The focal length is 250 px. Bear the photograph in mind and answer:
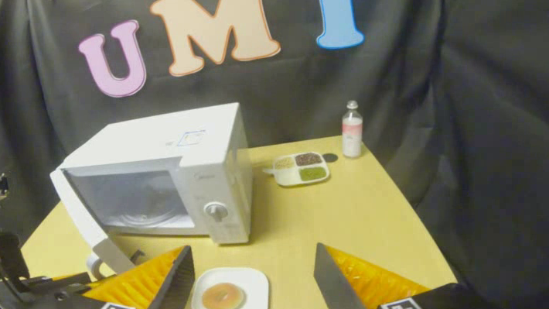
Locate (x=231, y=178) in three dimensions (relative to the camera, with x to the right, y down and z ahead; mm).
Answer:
(-72, 47, 414)

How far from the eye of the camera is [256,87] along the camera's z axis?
761 mm

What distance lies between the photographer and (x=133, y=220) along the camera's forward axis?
52.6cm

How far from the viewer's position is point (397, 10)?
600 millimetres

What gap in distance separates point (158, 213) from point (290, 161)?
41.9cm

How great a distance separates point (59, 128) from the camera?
2.480ft

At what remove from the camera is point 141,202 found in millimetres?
582

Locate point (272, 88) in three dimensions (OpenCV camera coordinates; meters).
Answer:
(-0.004, -0.239, 0.770)

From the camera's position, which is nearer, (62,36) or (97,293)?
(97,293)

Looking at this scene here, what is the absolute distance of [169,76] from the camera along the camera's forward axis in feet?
2.316

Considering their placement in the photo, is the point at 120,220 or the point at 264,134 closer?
the point at 120,220

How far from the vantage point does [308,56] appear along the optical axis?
0.716 meters

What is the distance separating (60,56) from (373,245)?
3.901 ft

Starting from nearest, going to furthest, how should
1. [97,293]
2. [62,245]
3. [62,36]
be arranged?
[97,293]
[62,245]
[62,36]

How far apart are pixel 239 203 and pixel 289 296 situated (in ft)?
0.729

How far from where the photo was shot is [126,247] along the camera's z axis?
1.651ft

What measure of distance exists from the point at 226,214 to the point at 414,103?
2.599ft

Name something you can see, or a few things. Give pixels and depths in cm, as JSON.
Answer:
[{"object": "doughnut", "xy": [230, 296], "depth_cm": 36.4}, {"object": "small bottle", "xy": [351, 130], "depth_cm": 69.1}, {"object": "microwave", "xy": [163, 180], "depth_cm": 66.5}, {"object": "sectioned dish", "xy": [301, 168], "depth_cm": 71.9}]
